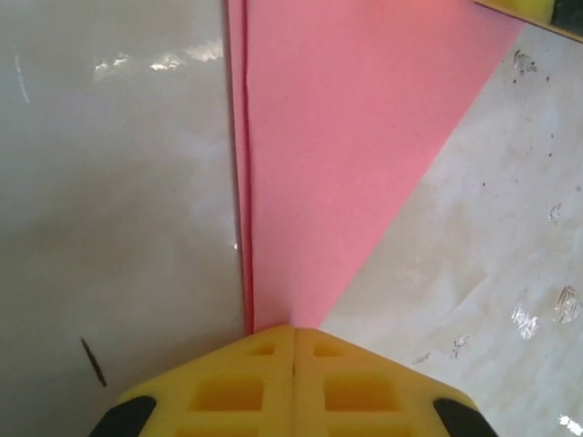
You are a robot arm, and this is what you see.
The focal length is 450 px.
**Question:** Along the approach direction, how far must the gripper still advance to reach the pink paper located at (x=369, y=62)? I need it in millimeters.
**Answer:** 25 mm

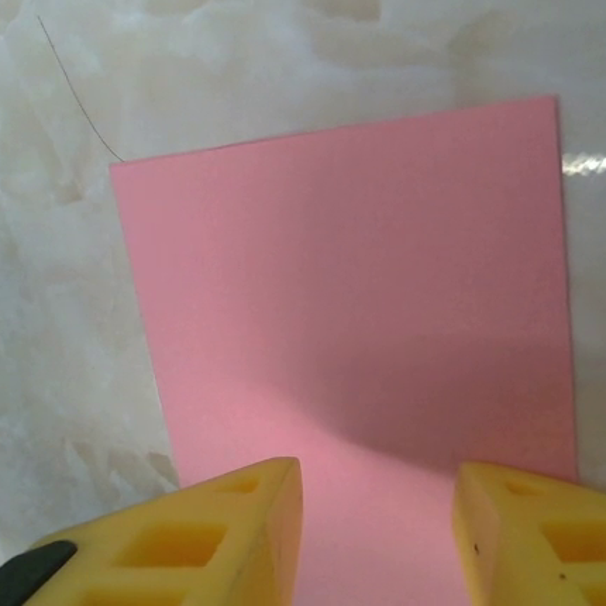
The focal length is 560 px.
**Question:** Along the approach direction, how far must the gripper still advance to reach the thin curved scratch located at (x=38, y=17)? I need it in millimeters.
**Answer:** 61 mm

